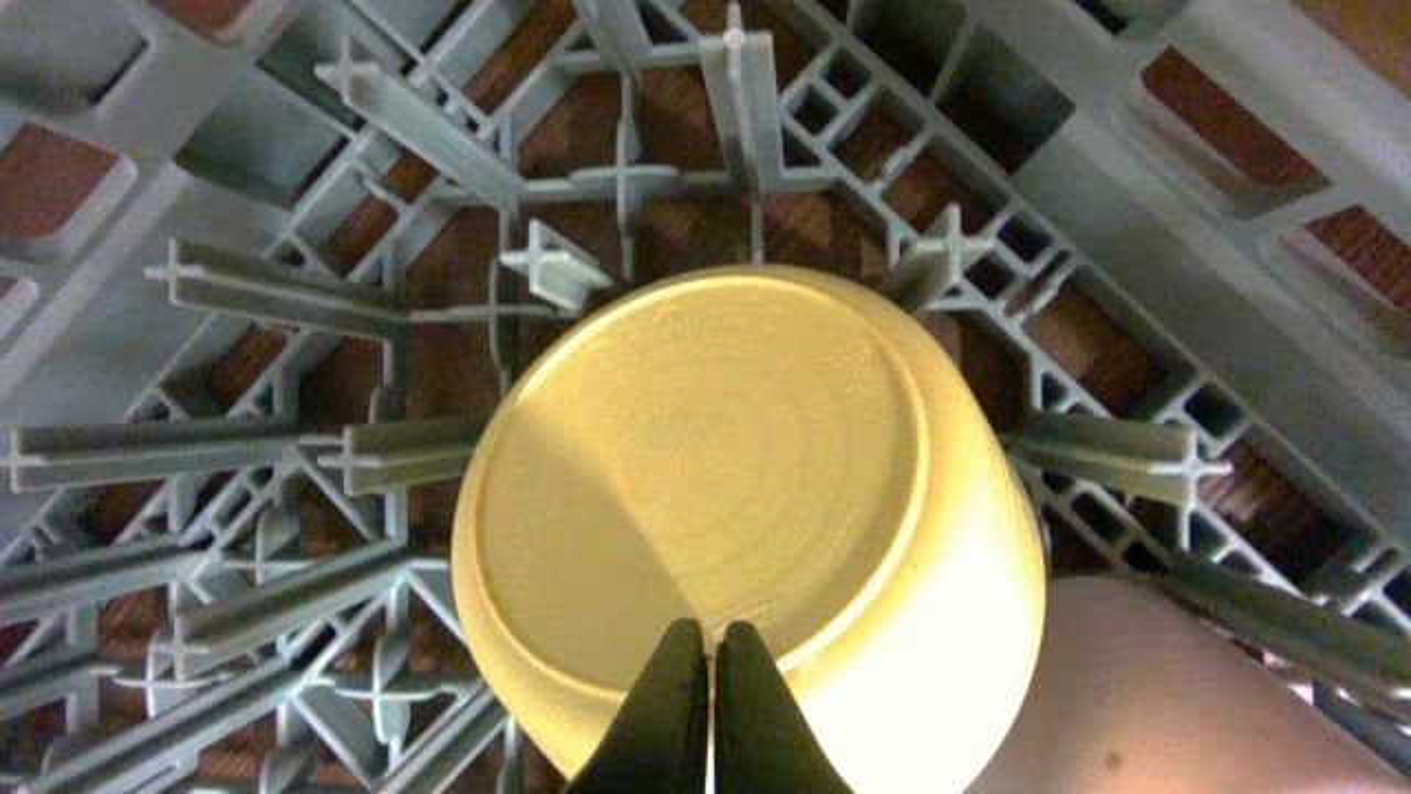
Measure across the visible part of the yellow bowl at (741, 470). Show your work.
Real size: about 10.2 cm
Opposite edges: (457, 509), (1038, 539)
Apparent size = sqrt((1038 - 457)^2 + (539 - 509)^2) = 582 px
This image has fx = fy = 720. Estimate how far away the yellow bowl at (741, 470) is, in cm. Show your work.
Depth = focal length * real size / apparent size = 720 * 10.2 / 582 = 12.6 cm
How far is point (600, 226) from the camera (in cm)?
21.4
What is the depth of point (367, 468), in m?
0.135
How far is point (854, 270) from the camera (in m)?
0.208
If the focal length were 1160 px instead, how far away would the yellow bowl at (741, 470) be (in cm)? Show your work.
Depth = focal length * real size / apparent size = 1160 * 10.2 / 582 = 20.3 cm
